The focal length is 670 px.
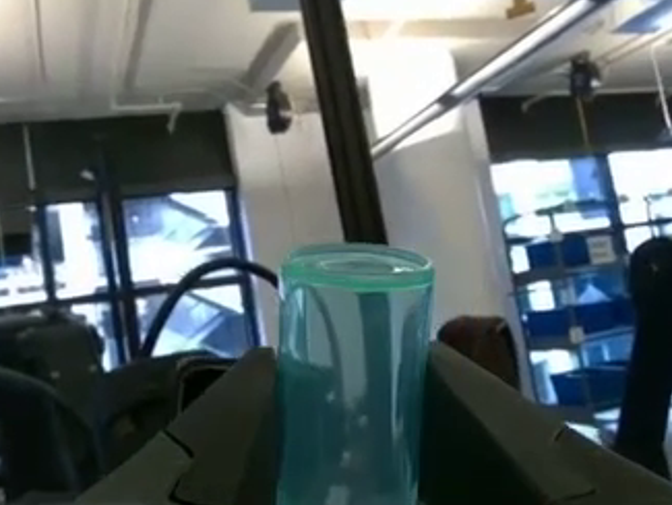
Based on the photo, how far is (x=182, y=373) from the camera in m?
0.290

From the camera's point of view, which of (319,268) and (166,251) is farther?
(166,251)

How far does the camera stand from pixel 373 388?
9.0 centimetres

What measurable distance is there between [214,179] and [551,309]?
2.606m

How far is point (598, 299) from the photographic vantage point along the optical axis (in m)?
5.074

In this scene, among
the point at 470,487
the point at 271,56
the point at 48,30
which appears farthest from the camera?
the point at 271,56

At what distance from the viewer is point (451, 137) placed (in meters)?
4.984

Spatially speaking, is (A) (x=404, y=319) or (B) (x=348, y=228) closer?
(A) (x=404, y=319)

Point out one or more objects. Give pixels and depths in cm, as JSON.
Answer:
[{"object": "pale green medicine bottle", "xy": [356, 398], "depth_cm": 8.9}]

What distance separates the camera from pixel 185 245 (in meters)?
4.613

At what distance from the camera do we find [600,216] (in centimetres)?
529.0

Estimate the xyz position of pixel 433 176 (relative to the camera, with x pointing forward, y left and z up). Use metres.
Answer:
(4.952, -0.690, 0.546)

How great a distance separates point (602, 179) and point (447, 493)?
18.690 ft

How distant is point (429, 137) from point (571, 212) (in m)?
1.255

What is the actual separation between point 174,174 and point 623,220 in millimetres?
3381

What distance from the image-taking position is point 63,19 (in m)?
3.429

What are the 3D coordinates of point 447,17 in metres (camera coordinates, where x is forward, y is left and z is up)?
(4.093, -0.657, 1.405)

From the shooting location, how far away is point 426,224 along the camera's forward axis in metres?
4.908
